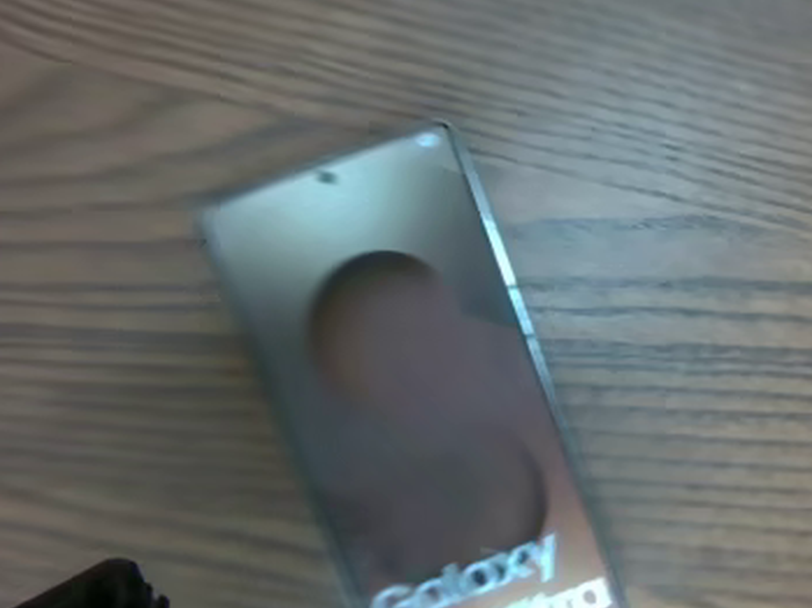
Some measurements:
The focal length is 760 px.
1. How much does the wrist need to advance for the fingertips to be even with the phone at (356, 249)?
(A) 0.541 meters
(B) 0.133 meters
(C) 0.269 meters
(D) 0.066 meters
B
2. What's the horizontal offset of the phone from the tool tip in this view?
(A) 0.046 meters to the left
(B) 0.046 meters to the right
A
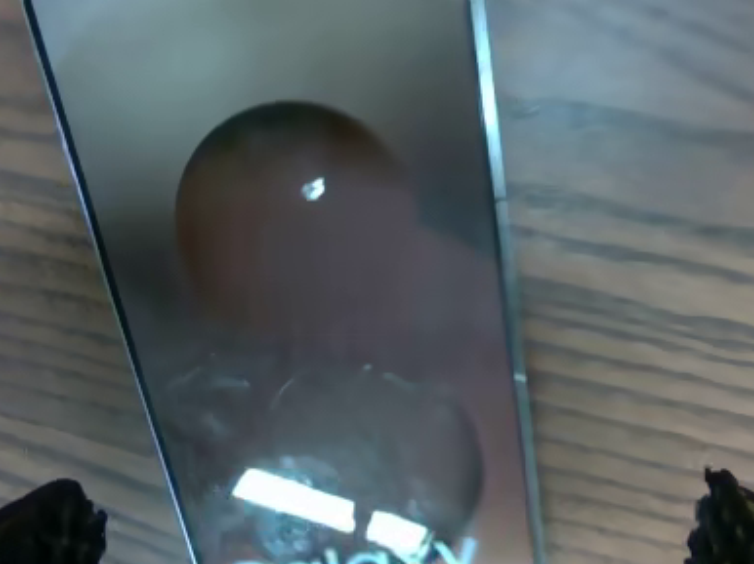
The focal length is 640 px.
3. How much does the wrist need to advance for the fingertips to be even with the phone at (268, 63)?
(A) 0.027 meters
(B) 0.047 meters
B
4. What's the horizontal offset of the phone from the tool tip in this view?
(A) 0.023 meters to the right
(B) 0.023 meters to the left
B
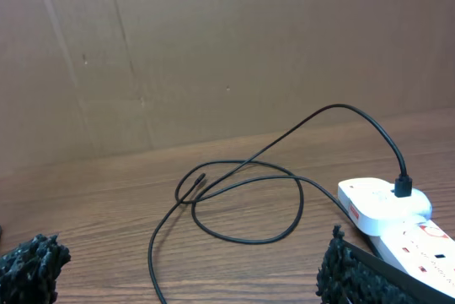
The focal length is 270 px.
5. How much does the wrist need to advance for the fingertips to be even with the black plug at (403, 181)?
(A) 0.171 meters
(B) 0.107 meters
A
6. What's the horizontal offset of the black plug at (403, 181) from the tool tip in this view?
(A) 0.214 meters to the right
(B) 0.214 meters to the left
A
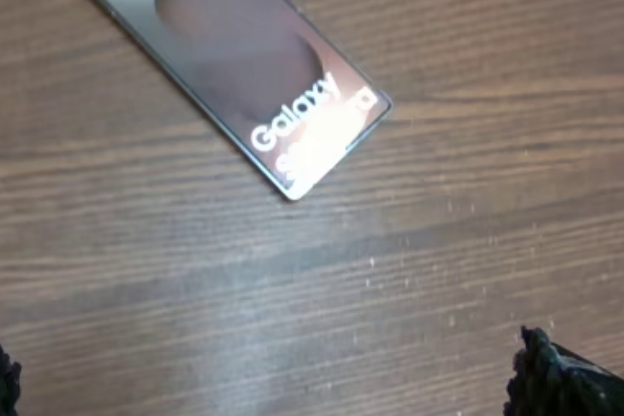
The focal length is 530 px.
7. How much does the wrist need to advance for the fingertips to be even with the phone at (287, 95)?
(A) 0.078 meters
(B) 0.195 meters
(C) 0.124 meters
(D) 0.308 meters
B
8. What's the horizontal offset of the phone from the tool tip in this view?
0.010 meters to the right
